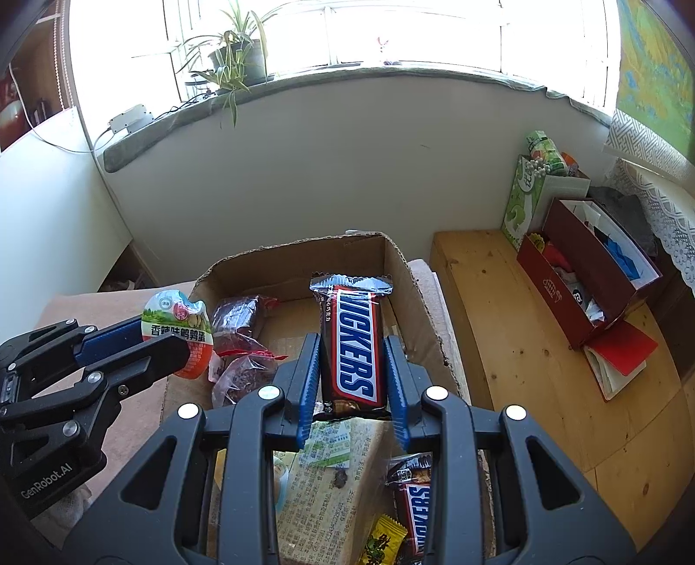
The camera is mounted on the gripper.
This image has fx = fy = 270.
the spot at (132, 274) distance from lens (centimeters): 72.6
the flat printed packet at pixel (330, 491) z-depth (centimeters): 10.8
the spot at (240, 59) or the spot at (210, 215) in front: spot at (240, 59)
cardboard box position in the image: (428, 322)
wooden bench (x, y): (508, 330)
